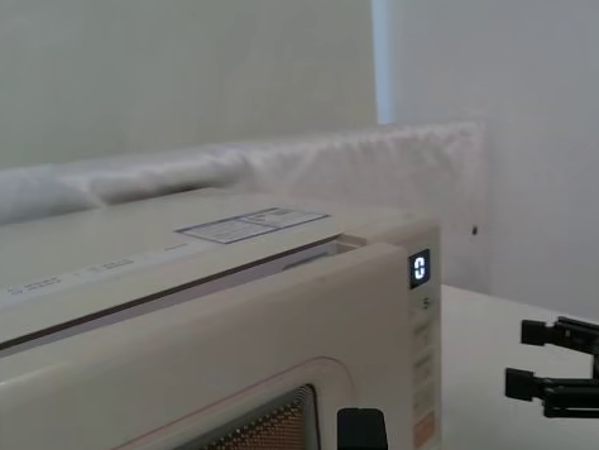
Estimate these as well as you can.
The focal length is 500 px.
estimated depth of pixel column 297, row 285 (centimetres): 25.1
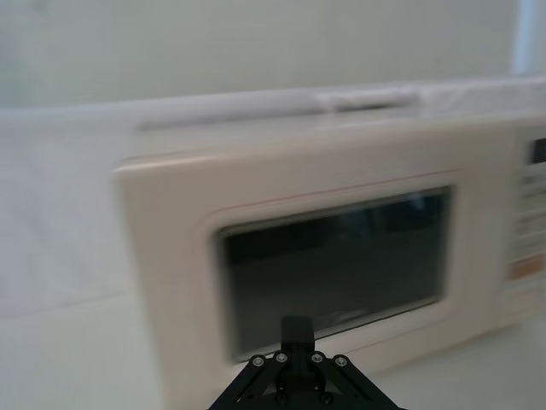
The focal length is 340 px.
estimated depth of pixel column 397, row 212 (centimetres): 28.9
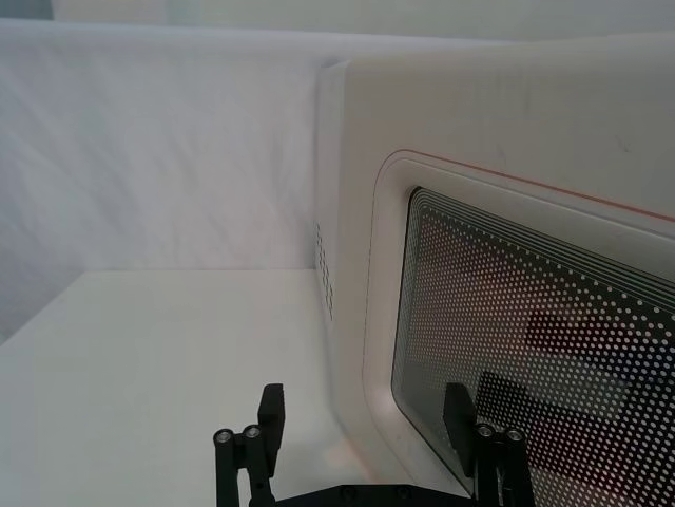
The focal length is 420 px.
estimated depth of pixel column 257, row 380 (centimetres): 35.7
